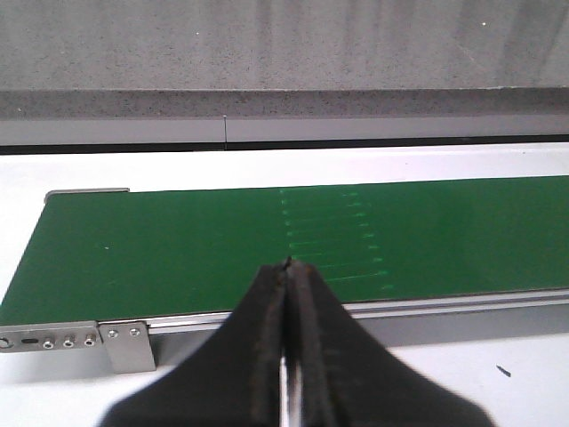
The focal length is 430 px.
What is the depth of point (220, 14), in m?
0.757
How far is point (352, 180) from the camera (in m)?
0.581
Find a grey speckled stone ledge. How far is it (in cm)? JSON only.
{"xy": [19, 104], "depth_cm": 54.0}
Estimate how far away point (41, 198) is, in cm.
52.2
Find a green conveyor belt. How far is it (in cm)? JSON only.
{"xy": [109, 255], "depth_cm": 37.5}
